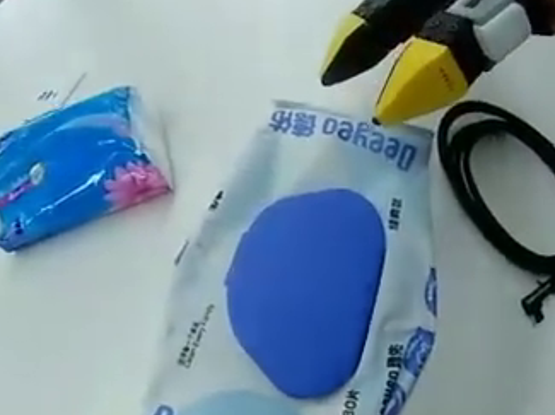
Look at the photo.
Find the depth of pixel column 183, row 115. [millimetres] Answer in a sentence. The depth is 265 millimetres.
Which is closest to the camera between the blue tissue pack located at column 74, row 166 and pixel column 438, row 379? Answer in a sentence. That's pixel column 438, row 379.
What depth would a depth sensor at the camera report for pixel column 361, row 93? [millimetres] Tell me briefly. 265 millimetres or so.
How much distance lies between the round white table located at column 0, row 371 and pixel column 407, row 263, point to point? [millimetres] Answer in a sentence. They're about 264 millimetres apart.
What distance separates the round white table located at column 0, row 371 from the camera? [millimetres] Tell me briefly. Close to 169 millimetres.
